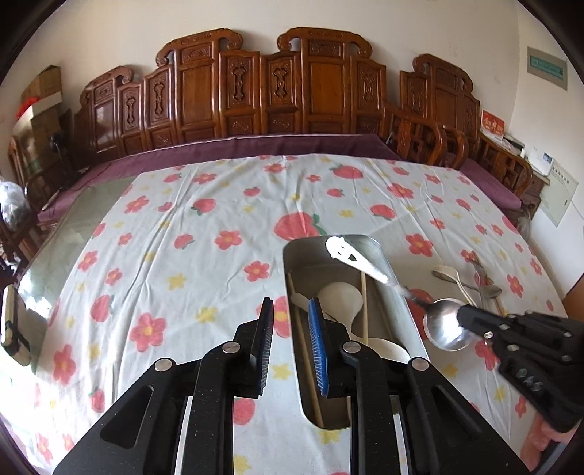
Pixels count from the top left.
Measured from the camera, pixel [473, 221] is 398 millimeters away.
Looking at the shiny steel spoon @ [444, 323] and pixel [108, 308], the camera sits closer to the shiny steel spoon @ [444, 323].
Pixel [188, 239] sits 343 millimeters from the camera.
The photo places pixel [144, 185] at a depth of 491 millimeters.
In camera coordinates, pixel [362, 342] has a depth of 213 millimeters.
Comparing pixel [368, 103] and pixel [365, 354], the more distant object is pixel [368, 103].
